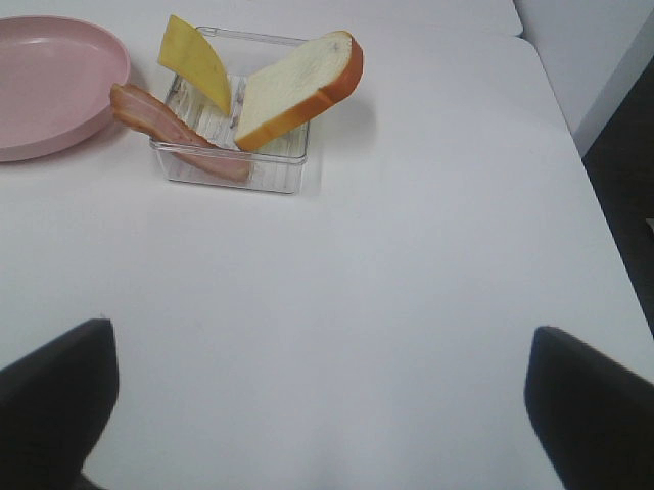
- Identify whether the yellow cheese slice at pixel (x=187, y=53) is left or right of the gripper in the image.
A. right B. left
- B. left
- Estimate how much forward motion is left before the fingertips come level with the yellow cheese slice at pixel (x=187, y=53).
A. 0.420 m B. 0.227 m C. 0.123 m
- A. 0.420 m
- Right or left: which way to slide the gripper toward the bread slice at pixel (x=298, y=87)?
A. right B. left
- B. left
- What move in the gripper's own frame would carry the fingertips to the crust?
A. right by 0.010 m, down by 0.023 m and forward by 0.339 m B. right by 0.010 m, up by 0.023 m and forward by 0.339 m
- B. right by 0.010 m, up by 0.023 m and forward by 0.339 m
- How far must I push the gripper forward so the fingertips line up with the bread slice at pixel (x=298, y=87)?
A. 2.774 m B. 0.717 m C. 0.364 m D. 1.410 m
- C. 0.364 m
